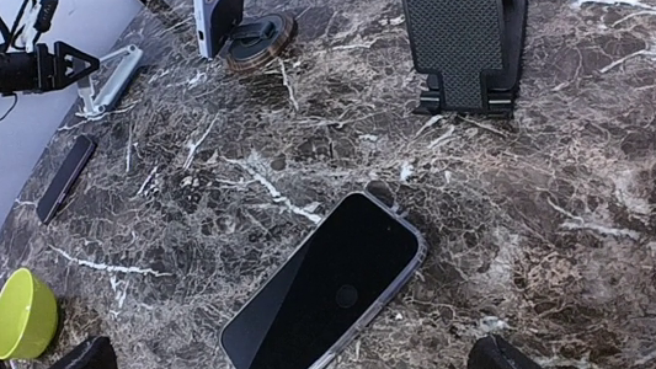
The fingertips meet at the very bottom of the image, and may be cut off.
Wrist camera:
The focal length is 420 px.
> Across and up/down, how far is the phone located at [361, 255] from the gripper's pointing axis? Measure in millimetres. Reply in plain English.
Aligning the claw with the phone located at [361, 255] in the gripper frame takes 42 millimeters right and 81 millimeters down.
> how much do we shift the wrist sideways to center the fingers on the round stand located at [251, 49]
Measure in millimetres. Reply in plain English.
Centering the tool tip on the round stand calls for a sideways translation of 47 millimeters left.
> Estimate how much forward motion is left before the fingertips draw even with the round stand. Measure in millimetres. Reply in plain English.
The forward offset of the round stand from the gripper's fingertips along the gripper's pointing direction is 401 millimeters.
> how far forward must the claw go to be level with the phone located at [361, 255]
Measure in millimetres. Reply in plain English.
The forward offset of the phone located at [361, 255] from the gripper's fingertips along the gripper's pointing direction is 142 millimeters.
